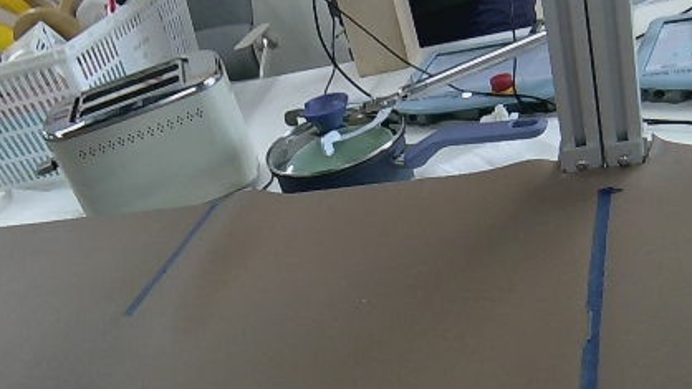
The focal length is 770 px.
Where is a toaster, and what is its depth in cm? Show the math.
Position in the image: (154, 139)
Opposite edges: (66, 175), (239, 112)
Size in pixels = sqrt((239 - 66)^2 + (175 - 112)^2) = 184 px
Physical size: about 23.8 cm
Depth = focal length * physical size / size in pixels = 770 * 23.8 / 184 = 99.6 cm
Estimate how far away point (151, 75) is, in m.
1.04
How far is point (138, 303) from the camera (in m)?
0.70
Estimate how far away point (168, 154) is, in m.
0.98
